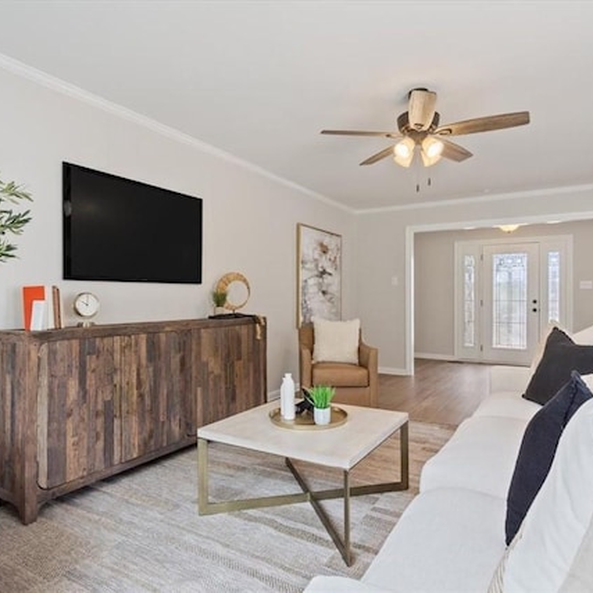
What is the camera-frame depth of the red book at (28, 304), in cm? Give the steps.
Edges: (27, 285), (29, 330)
True span across the view ~ 23.2 cm
Apparent span = sqrt((29 - 27)**2 + (330 - 285)**2) = 45 px
Focal length ~ 440 px
Depth = focal length * true span / apparent span = 440 * 23.2 / 45 = 226.8 cm
